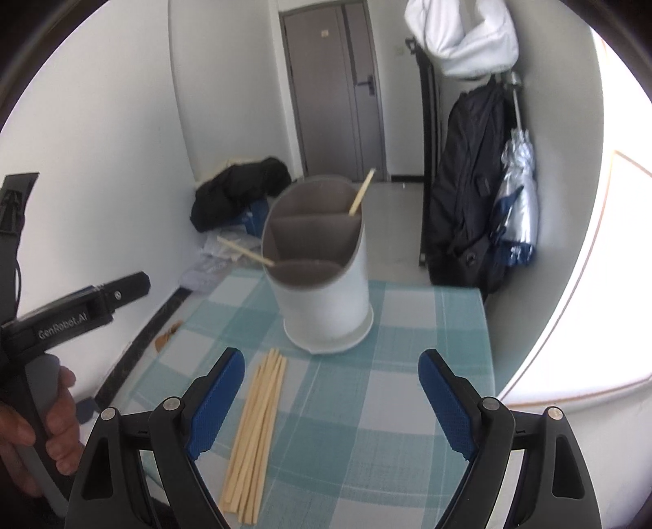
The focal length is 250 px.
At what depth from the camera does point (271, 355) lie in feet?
0.962

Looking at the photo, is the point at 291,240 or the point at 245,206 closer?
the point at 291,240

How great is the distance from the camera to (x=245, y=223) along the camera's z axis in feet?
4.088

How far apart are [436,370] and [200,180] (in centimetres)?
136.3

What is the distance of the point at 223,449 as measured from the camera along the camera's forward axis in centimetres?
19.5

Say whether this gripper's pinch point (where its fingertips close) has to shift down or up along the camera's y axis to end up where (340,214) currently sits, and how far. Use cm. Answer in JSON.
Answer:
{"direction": "up", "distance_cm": 10.6}

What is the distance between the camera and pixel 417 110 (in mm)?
1747

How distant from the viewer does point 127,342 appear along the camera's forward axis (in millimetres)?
774

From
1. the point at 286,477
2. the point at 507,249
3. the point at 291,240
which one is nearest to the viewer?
the point at 286,477

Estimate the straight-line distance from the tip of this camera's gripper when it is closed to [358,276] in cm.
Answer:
12.5

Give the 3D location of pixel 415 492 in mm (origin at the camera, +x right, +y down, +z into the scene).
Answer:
(69, 176, 148)

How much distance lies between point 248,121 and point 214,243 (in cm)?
103.0

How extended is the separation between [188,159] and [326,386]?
1296 millimetres

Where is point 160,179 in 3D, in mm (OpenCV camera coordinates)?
(-792, -476, 881)

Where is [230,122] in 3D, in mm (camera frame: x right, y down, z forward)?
(-673, -1058, 1308)

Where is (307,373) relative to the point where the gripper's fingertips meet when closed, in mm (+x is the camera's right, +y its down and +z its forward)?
(-30, 66, 140)

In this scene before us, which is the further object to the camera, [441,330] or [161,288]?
[161,288]

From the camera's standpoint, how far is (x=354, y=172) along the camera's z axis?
90.60 inches

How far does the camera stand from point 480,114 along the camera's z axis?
28.8cm

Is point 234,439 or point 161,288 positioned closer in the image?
point 234,439

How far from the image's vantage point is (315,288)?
0.226m

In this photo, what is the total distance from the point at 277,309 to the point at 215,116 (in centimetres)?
145.9

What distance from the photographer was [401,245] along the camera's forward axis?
4.167 feet

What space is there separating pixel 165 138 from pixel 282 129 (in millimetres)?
1407

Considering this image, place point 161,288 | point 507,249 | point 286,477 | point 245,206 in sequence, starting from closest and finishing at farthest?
point 286,477, point 507,249, point 161,288, point 245,206

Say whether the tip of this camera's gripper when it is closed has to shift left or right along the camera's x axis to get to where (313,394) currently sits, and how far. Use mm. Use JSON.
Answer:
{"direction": "left", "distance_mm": 22}

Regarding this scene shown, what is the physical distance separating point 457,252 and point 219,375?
42.7 centimetres
